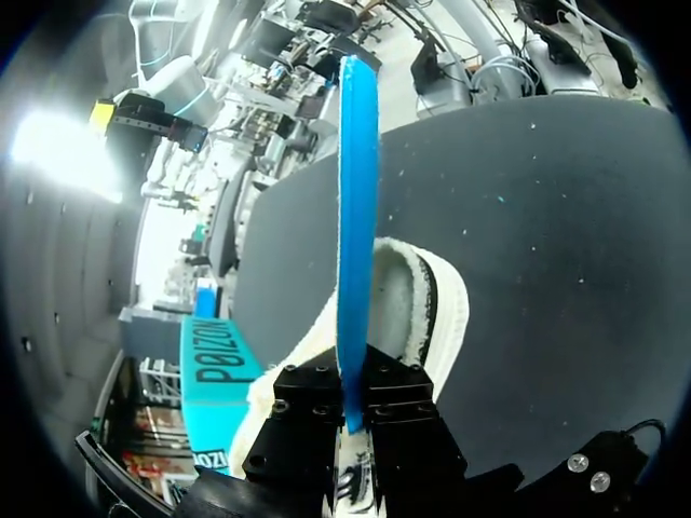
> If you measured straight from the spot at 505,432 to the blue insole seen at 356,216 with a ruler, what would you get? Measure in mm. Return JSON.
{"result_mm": 151}
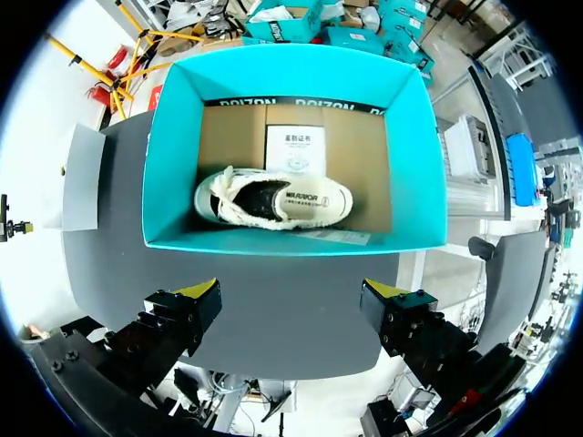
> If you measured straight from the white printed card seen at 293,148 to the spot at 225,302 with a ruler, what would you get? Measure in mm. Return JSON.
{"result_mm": 334}
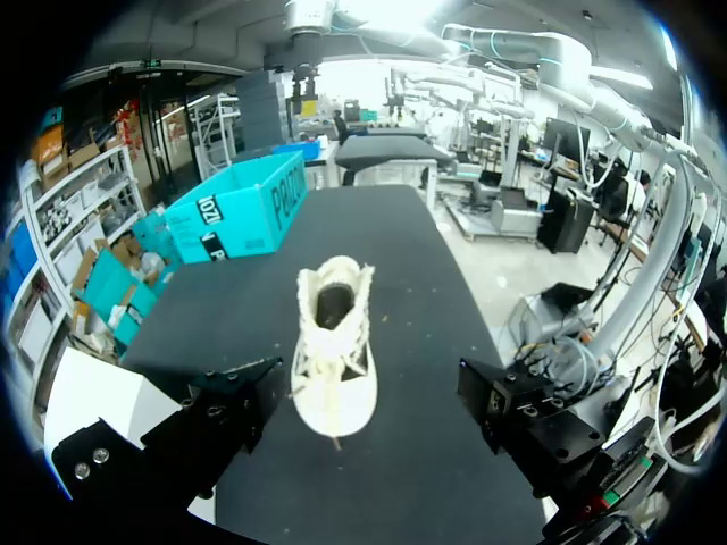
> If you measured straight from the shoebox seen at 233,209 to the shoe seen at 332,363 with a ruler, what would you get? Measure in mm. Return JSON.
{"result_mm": 380}
